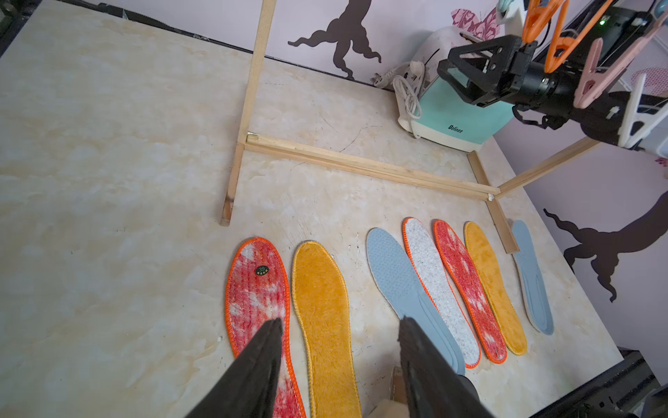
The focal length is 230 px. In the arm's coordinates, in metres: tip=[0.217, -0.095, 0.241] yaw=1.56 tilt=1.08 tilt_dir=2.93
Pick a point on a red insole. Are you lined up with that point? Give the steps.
Red insole: pixel (455, 257)
Spot straight below the gripper: (268, 351)
Gap right in the image: about 0.337 m
Gap up in the image: about 0.151 m
Image right, in the arm's axes = (cos(yaw), sin(yaw)) = (cos(1.56), sin(1.56)) = (0.011, 1.000)
Image up, in the arm's axes = (-sin(yaw), cos(yaw)) = (-1.000, 0.011)
Move = gap right * image right + gap up * image up = 0.337 * (0.011, 1.000) + 0.151 * (-1.000, 0.011) = (-0.147, 0.339) m
Goal = tip + move = (0.217, -0.095) + (-0.147, 0.339) = (0.070, 0.244) m
Length of the move = sqrt((-0.147)^2 + 0.339^2) = 0.369 m
Lined up (within 0.02 m)? 0.369 >= 0.02, so no
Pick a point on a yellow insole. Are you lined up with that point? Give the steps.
Yellow insole: pixel (318, 285)
Spot straight below the gripper: (268, 351)
Gap right in the image: about 0.059 m
Gap up in the image: about 0.077 m
Image right, in the arm's axes = (cos(yaw), sin(yaw)) = (cos(1.56), sin(1.56)) = (0.011, 1.000)
Image up, in the arm's axes = (-sin(yaw), cos(yaw)) = (-1.000, 0.011)
Move = gap right * image right + gap up * image up = 0.059 * (0.011, 1.000) + 0.077 * (-1.000, 0.011) = (-0.076, 0.060) m
Goal = tip + move = (0.217, -0.095) + (-0.076, 0.060) = (0.141, -0.035) m
Length of the move = sqrt((-0.076)^2 + 0.060^2) = 0.097 m
Lined up (within 0.02 m)? 0.097 >= 0.02, so no
